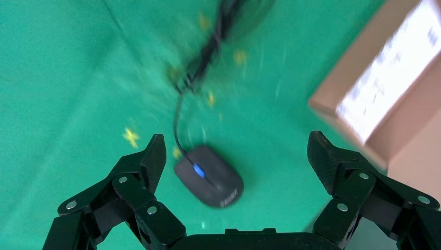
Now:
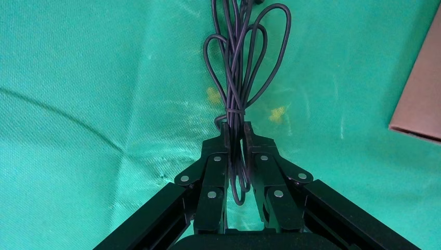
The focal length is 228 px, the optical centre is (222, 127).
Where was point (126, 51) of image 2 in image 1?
out of view
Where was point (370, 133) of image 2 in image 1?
[294, 102]
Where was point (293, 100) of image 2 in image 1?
[253, 52]
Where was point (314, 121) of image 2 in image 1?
[262, 75]
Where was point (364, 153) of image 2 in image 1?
[286, 115]
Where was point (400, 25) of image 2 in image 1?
[335, 34]
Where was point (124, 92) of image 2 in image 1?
out of view
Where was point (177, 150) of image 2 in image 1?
[162, 50]
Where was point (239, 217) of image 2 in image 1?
[187, 125]
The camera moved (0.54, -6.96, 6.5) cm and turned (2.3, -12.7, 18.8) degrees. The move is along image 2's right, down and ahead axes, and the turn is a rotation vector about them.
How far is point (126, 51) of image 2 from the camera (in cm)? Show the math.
In image 1: out of view, so can't triangulate
Estimated depth ~ 14.5 cm
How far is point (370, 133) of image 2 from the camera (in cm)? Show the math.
In image 1: (294, 102)
Lens distortion: small
With the camera's turn undone = (294, 102) rotated by (-2.3, 12.7, -18.8) degrees = (341, 77)
Parallax in y = 77 - 133 = -56 px
Pixels from centre = 77 - 127 = -50 px
Depth = (focal length * move down - pixels from centre * move ahead) / parallax = (228 * (-6.96) - (-50) * 6.5) / (-56) = (-1586.88 - (-325)) / (-56) = -1261.88 / (-56) = 22.5 cm
